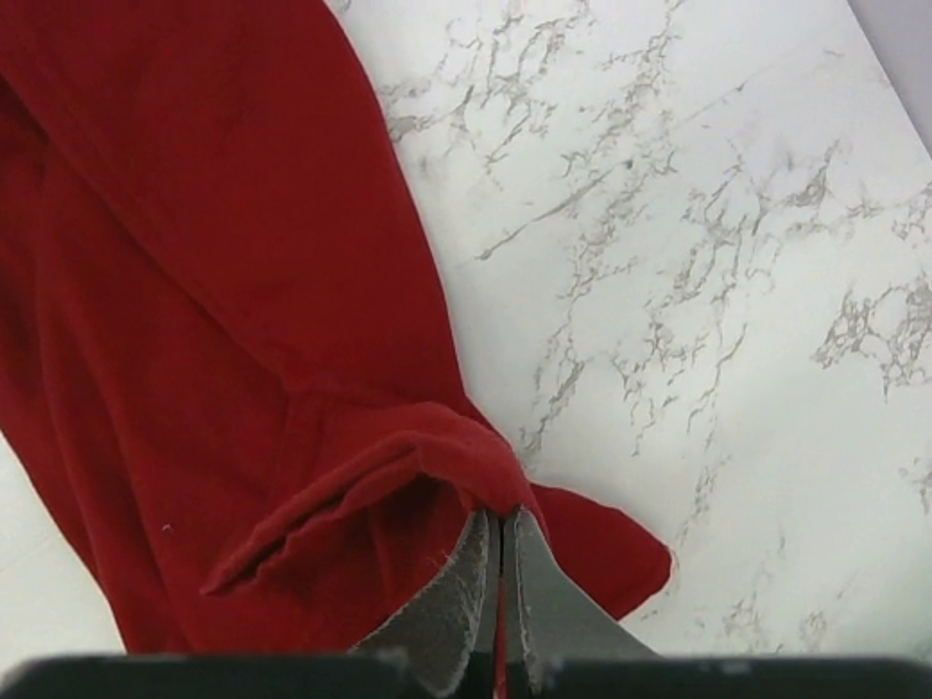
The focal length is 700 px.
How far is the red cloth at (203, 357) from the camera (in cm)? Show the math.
True size ~ 19.8 cm
Edges: (27, 468), (418, 224)
Size in the image = sqrt((418 - 27)**2 + (468 - 224)**2) = 461 px
Depth = focal length * true size / size in the image = 700 * 19.8 / 461 = 30.1 cm
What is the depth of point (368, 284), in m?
0.32
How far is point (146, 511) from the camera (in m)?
0.29
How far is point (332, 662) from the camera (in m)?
0.03
